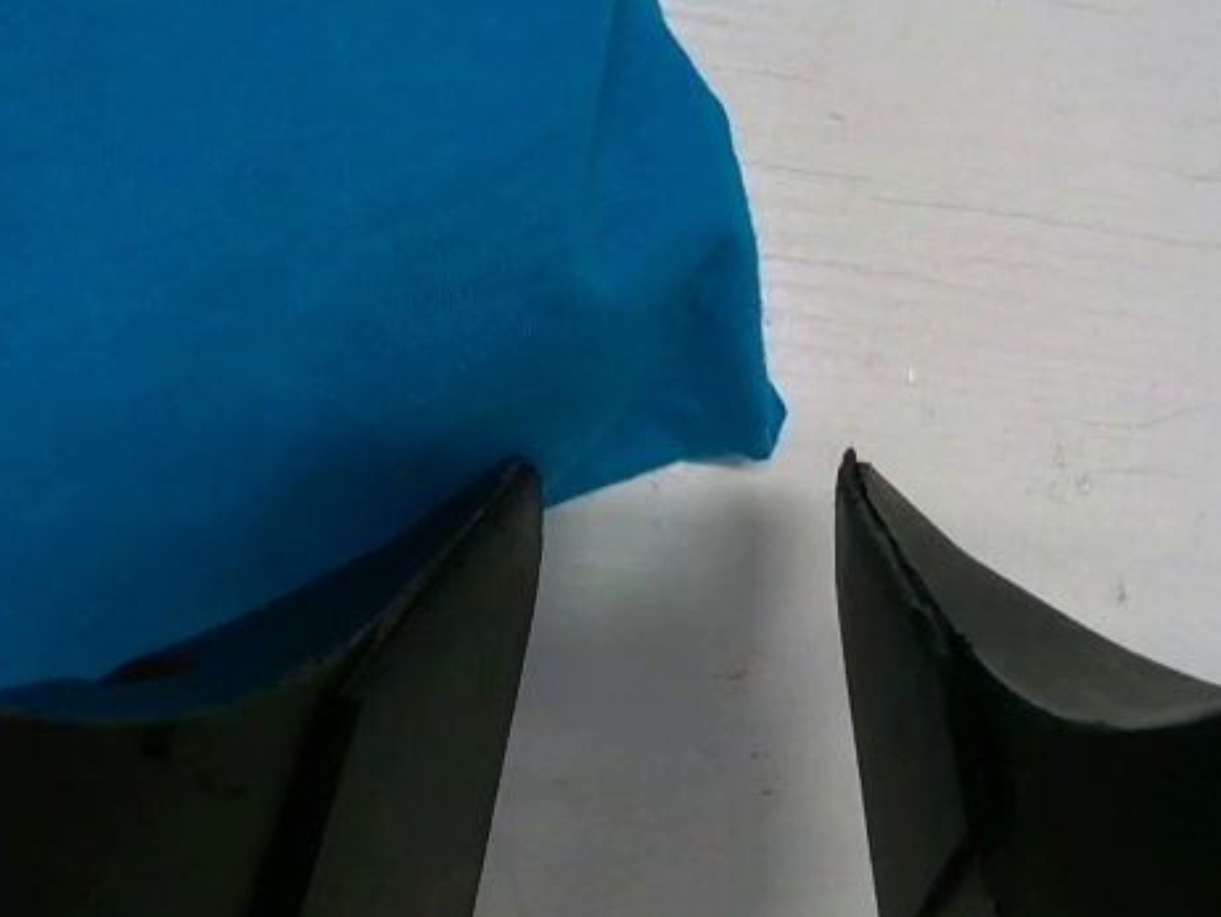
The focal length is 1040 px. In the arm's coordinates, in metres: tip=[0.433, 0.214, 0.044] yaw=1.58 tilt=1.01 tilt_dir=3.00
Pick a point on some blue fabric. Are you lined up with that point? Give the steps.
Blue fabric: pixel (315, 183)
Going straight down, the gripper lands at: (654, 485)
Gap right in the image ~ -0.050 m
Gap up in the image ~ 0.036 m
Image right, in the arm's axes = (cos(yaw), sin(yaw)) = (cos(1.58), sin(1.58)) = (-0.009, 1.000)
Image up, in the arm's axes = (-sin(yaw), cos(yaw)) = (-1.000, -0.009)
Move = gap right * image right + gap up * image up = -0.050 * (-0.009, 1.000) + 0.036 * (-1.000, -0.009) = (-0.036, -0.050) m
Goal = tip + move = (0.433, 0.214) + (-0.036, -0.050) = (0.397, 0.164) m
Distance to move = sqrt((-0.036)**2 + (-0.050)**2) = 0.062 m
Lined up (within 0.02 m)? 0.062 >= 0.02, so no
